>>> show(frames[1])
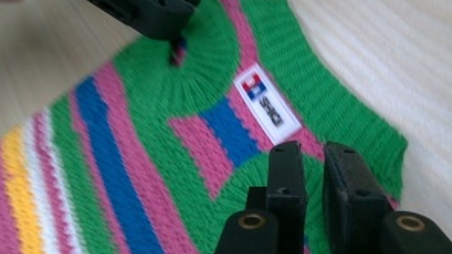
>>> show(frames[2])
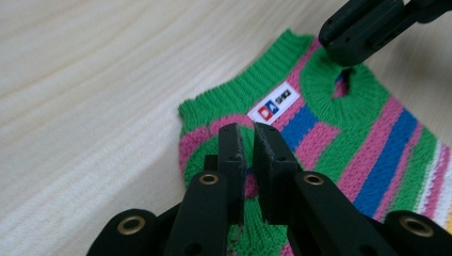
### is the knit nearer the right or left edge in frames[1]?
left

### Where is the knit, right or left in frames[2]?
right

